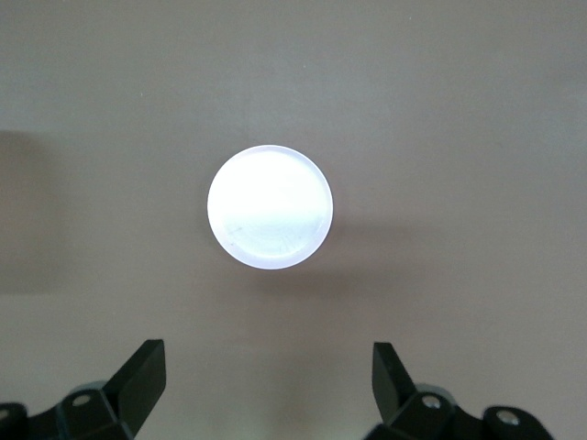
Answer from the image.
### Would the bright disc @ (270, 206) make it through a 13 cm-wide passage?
nope

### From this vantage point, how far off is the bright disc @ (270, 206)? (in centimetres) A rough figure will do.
53

